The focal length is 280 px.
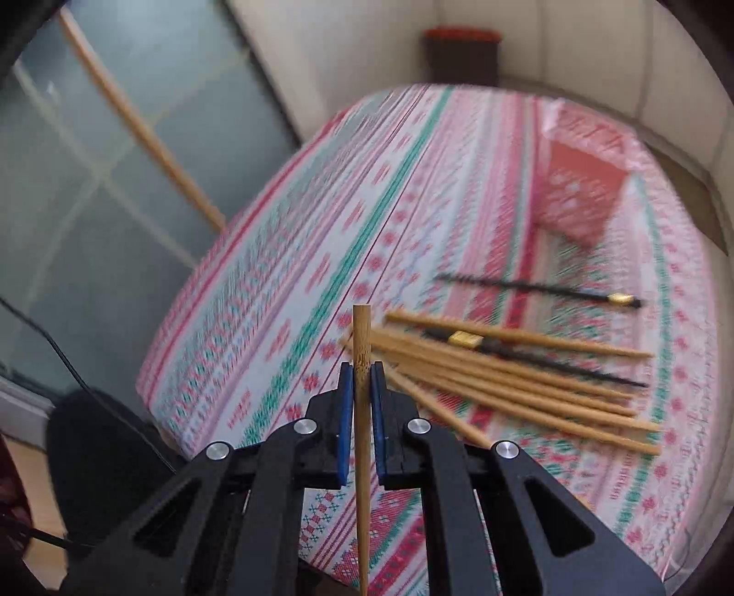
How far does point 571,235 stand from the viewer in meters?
0.210

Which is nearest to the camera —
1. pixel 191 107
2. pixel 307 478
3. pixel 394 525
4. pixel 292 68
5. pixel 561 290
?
pixel 307 478

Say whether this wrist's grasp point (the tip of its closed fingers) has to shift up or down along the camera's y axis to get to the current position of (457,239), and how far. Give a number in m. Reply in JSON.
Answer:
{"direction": "up", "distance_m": 0.095}

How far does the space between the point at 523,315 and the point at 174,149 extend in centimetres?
42.5

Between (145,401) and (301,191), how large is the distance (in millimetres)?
343

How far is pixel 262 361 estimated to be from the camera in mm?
244

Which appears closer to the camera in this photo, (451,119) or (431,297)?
(431,297)

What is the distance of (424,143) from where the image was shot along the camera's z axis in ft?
1.073

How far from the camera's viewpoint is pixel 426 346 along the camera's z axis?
0.210 m

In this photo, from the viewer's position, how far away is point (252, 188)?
1.308 feet

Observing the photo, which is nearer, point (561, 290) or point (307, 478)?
point (307, 478)

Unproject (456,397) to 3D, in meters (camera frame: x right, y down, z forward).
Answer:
(0.068, 0.068, 0.188)

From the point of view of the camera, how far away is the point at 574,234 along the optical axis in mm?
206

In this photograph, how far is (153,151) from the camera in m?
0.237

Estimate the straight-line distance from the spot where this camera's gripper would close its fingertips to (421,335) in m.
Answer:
0.098

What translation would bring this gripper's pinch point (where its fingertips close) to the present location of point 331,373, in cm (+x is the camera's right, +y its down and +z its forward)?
(-2.6, 2.0, 9.3)

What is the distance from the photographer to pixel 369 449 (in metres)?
0.114

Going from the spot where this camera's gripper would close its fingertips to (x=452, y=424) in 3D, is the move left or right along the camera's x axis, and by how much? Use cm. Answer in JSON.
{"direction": "right", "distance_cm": 6.2}

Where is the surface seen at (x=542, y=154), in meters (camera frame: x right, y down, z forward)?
(0.228, -0.188, 0.268)

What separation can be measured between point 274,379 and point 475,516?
218 millimetres

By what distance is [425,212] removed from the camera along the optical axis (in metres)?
0.271

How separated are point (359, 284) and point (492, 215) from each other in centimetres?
14.7

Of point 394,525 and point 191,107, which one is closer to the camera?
point 394,525

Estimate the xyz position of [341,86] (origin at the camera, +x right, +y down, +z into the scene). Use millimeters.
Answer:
(-50, -523, 537)

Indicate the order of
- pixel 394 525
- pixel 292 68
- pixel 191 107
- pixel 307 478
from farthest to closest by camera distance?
pixel 292 68
pixel 191 107
pixel 394 525
pixel 307 478

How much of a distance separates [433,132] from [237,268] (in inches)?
12.49

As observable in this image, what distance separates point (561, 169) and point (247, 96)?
413 millimetres
